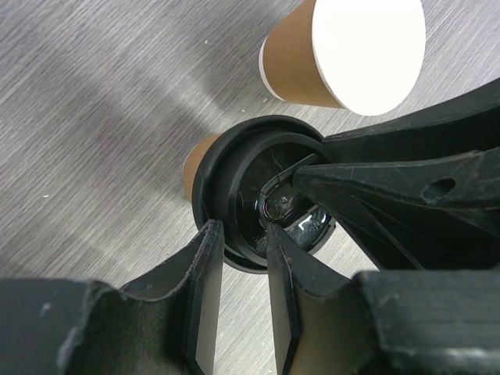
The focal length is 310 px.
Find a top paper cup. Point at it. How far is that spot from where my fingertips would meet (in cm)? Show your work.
Where the fingertips would meet: pixel (243, 226), depth ~ 14.9 cm
Top paper cup: pixel (341, 54), depth ~ 17.1 cm
Ahead = object depth - fingertip depth = 17.1 - 14.9 = 2.2 cm
Right of the fingertips ~ 5.4 cm
Down from the fingertips ~ -9.4 cm
Distance = sqrt(ahead**2 + right**2 + down**2) = sqrt(2.2**2 + 5.4**2 + (-9.4)**2) = 11.1 cm
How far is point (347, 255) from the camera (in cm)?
32.9
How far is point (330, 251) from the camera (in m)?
0.318
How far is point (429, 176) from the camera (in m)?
0.096
